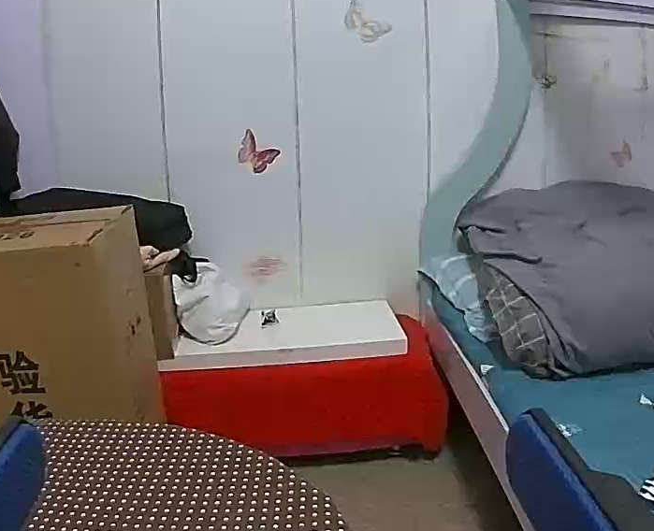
Q1. I want to know how far the point at (x=94, y=122) is from the camera. Give it in meters.
A1. 1.62

Q2. Between the point at (x=640, y=27) and the cardboard box near (x=49, y=316), what's the distance? Give it in meters.
A2. 1.96

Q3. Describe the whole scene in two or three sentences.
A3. A white paneled wall with butterfly decorations runs behind a low red-covered piece that holds a white board and a white plastic bag. On the left are cardboard boxes with dark fabric on top, and on the right is a bed with teal bedding and a bunched-up grey blanket. In the foreground there is a dark brown surface with white dots, with blue padded objects at the lower left and lower right.

Q4. What's the range from the camera to the cardboard box near (x=49, y=316)? Give it in meters.
A4. 1.05

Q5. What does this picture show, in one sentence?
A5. It shows a cluttered room with a bed on the right, a low red-covered piece with a white board on top in the middle, and a cardboard box on the left.

Q6. Camera distance of the point at (x=525, y=162)? Give it in meters.
A6. 1.76

